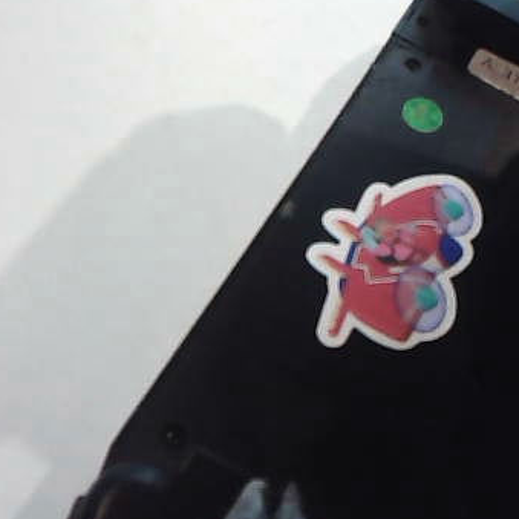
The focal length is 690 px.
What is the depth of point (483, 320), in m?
0.14
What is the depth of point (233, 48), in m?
0.20
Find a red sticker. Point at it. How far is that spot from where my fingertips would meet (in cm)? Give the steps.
Where the fingertips would meet: at (270, 516), depth ≈ 9.5 cm
Red sticker: at (395, 259), depth ≈ 14.5 cm
Ahead = object depth − fingertip depth = 14.5 − 9.5 = 5.0 cm
Right of the fingertips ≈ 2.1 cm
Down from the fingertips ≈ -3.3 cm
Straight-line distance = √(ahead² + right² + down²) = √(5.0² + 2.1² + (-3.3)²) = 6.3 cm
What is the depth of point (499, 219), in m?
0.15
